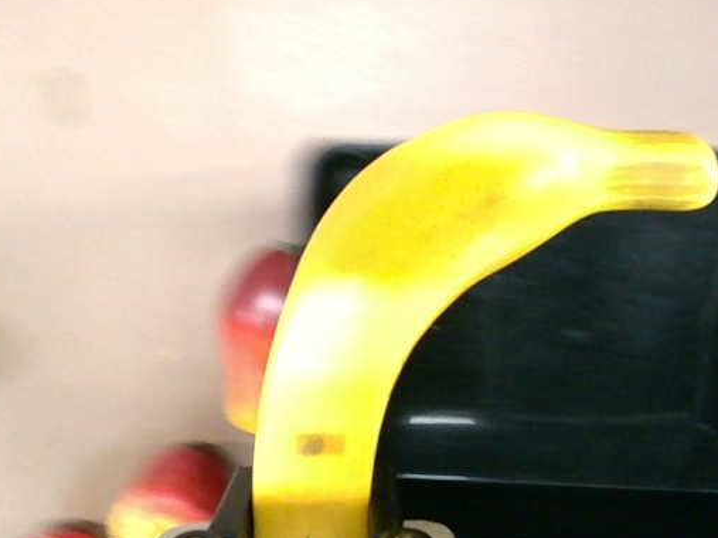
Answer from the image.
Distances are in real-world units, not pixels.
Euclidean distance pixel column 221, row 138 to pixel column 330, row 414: 0.242 metres
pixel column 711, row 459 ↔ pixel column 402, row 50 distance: 0.332 metres
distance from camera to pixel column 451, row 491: 0.365 metres
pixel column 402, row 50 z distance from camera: 0.310 metres
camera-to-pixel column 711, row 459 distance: 0.363 metres
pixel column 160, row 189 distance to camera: 0.336 metres
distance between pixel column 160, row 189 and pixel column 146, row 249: 0.041 metres
